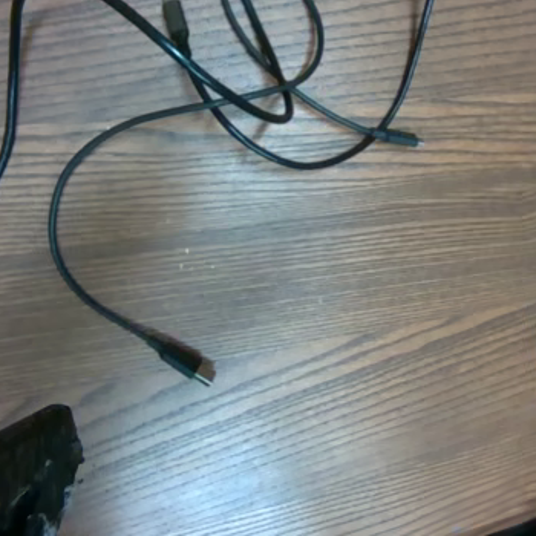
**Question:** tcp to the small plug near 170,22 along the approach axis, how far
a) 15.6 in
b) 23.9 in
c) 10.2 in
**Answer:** c

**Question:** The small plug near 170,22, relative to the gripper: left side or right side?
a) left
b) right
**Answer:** a

